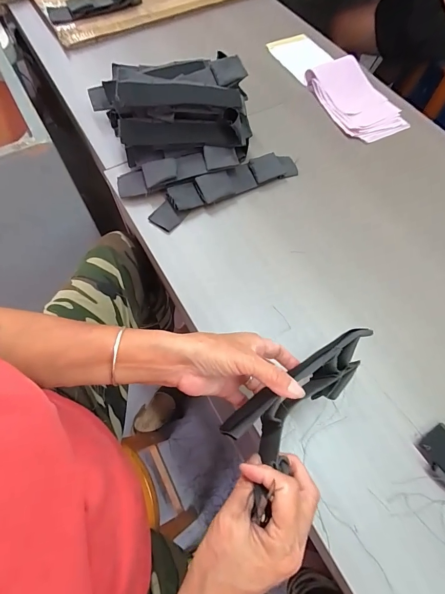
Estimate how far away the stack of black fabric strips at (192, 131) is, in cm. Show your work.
Opposite edges: (113, 63), (183, 220)
Actual span ≈ 28.6 cm
Span in pixels = √((183 − 113)² + (220 − 63)²) = 172 px
Focal length ≈ 320 px
Depth = focal length × actual span ÷ span in pixels = 320 × 28.6 ÷ 172 = 53.2 cm
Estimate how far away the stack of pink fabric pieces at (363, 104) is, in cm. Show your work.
Opposite edges: (321, 64), (386, 137)
Actual span ≈ 18.9 cm
Span in pixels = √((386 − 321)² + (137 − 64)²) = 98 px
Depth = focal length × actual span ÷ span in pixels = 320 × 18.9 ÷ 98 = 61.7 cm
